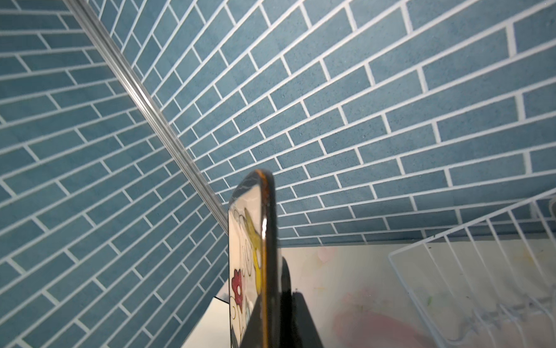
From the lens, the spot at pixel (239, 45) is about 43.5 cm away.
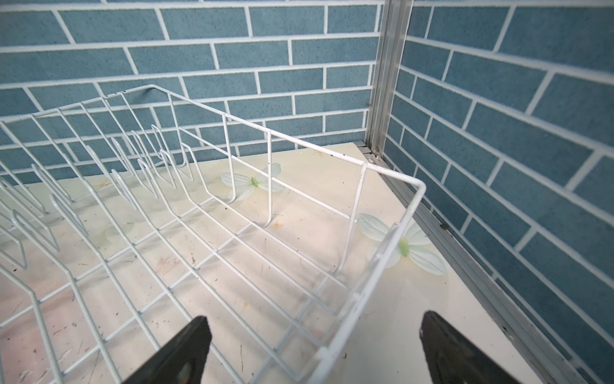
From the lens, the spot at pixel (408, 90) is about 38.3 cm away.
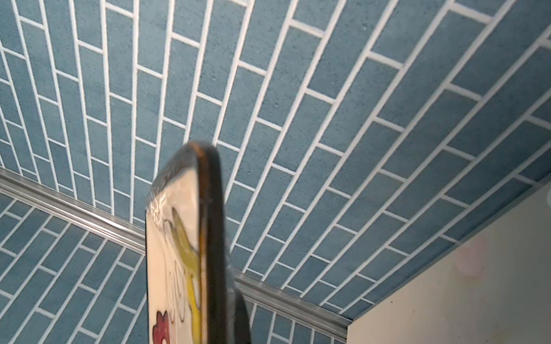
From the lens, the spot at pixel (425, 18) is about 33.8 cm away.
